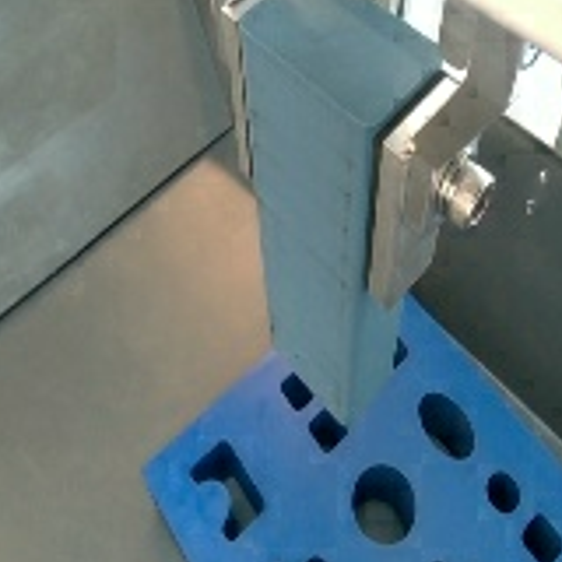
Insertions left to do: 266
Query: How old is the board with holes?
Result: Can't tell from the photo.
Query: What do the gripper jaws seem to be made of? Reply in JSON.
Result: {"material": "metal"}
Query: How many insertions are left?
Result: There are 266 insertions left to do.
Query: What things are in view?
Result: A blue-grey rectangular block held between metal gripper jaws, a blue board with holes, and a flat surface with dark panels around it.
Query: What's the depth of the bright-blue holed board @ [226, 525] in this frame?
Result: 368 mm
